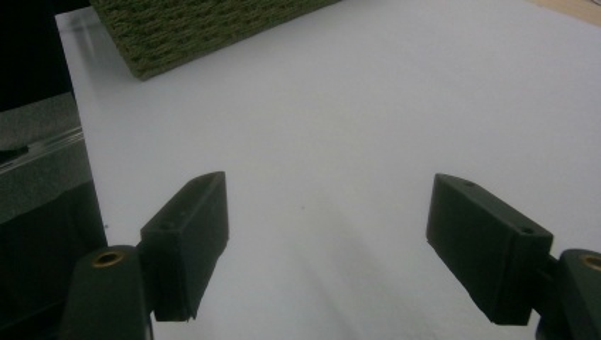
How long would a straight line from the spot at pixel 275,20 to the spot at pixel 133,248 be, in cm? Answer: I get 36 cm.
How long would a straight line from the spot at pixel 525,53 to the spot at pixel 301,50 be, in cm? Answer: I get 22 cm.
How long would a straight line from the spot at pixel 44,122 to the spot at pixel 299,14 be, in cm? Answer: I get 129 cm.
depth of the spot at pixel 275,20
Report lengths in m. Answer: I'd estimate 0.37 m.
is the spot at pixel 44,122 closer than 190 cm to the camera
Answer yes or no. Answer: yes
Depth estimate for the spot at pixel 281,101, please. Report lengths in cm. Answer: Somewhere near 29 cm.
